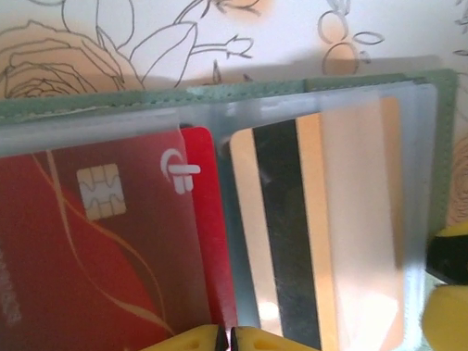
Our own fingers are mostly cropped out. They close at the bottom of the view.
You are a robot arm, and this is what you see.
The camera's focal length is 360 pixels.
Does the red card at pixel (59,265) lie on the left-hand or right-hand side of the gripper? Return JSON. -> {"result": "left"}
